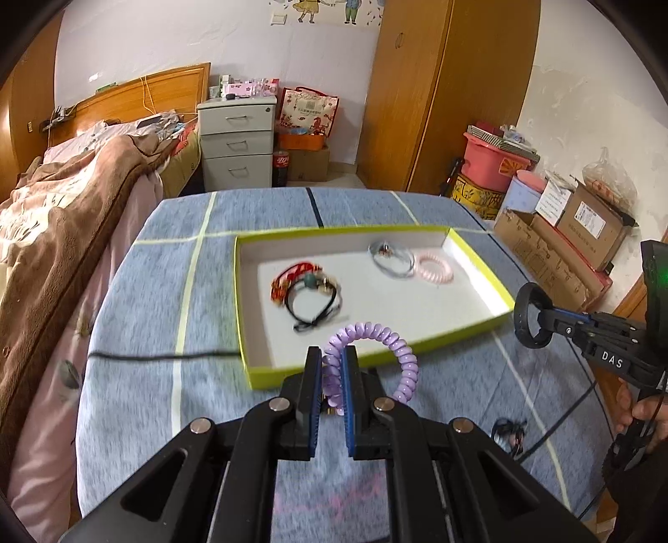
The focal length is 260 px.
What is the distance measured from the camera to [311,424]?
0.226ft

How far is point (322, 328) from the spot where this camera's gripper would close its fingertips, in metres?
0.090

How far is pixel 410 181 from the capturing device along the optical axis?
108.0 cm

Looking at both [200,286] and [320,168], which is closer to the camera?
[200,286]

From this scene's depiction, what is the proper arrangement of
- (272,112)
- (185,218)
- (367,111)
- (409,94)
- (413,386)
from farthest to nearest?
(367,111)
(272,112)
(409,94)
(185,218)
(413,386)

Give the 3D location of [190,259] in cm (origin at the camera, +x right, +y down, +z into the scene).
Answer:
(-15.7, -3.2, 25.8)

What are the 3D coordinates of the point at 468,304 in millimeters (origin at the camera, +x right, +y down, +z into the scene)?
(160, 19, 267)

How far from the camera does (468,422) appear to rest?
0.062 meters

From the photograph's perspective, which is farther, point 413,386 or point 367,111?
point 367,111

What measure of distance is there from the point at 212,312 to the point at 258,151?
4.006ft

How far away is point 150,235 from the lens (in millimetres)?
277

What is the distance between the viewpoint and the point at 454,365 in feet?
0.688

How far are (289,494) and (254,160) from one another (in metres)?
1.383

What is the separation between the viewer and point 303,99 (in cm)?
123.5

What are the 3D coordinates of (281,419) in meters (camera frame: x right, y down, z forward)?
(-0.014, 0.039, 0.068)

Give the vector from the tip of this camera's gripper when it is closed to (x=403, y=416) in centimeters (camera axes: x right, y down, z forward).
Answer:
(2.2, 0.4, -6.3)

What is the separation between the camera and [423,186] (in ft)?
3.614

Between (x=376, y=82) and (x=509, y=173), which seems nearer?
(x=509, y=173)

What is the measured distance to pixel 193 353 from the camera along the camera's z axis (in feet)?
0.600

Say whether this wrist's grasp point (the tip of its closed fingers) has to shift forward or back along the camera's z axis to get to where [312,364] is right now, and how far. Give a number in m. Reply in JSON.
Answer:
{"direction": "back", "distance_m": 0.030}

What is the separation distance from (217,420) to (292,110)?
1618 millimetres

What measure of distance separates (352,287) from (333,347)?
137 mm

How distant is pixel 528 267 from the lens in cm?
60.6

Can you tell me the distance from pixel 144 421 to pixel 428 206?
499 mm

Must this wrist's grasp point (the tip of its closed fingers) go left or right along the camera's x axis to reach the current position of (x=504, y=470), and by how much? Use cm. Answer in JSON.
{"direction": "right", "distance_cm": 4.5}

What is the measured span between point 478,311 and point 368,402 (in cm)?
24.3

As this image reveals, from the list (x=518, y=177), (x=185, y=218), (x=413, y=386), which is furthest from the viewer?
(x=518, y=177)
